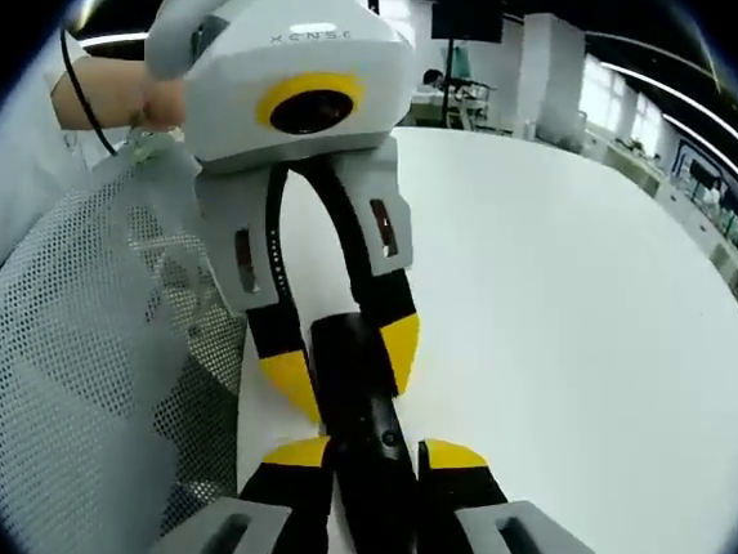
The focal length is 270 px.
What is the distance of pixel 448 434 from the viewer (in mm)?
135

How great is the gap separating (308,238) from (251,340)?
126mm

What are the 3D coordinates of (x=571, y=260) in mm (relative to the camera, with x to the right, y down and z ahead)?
(228, -25, 246)

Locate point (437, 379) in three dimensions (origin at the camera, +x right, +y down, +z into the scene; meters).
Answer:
(0.044, 0.065, 0.162)

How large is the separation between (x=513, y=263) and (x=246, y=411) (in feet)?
0.851

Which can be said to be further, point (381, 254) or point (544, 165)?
point (544, 165)

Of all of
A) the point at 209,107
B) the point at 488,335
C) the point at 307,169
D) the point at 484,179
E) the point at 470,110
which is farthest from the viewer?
the point at 470,110

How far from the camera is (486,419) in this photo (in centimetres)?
14.0

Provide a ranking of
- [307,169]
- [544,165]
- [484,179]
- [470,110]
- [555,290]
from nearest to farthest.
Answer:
[307,169]
[555,290]
[484,179]
[544,165]
[470,110]

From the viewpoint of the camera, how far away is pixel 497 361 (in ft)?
0.554

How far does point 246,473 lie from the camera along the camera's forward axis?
0.115m

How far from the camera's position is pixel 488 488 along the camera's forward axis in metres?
0.058

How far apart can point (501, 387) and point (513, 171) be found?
0.416 m

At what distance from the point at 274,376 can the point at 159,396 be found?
9.1cm

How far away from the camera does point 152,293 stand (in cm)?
14.5

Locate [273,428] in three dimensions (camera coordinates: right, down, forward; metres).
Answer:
(-0.058, 0.089, 0.138)

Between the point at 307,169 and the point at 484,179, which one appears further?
the point at 484,179

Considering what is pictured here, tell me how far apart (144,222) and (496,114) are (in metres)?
3.248

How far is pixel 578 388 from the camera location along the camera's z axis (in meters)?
0.145

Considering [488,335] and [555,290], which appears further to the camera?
[555,290]

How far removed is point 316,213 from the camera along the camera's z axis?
0.308m

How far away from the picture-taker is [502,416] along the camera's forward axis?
140 mm

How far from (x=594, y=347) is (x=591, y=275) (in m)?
0.106
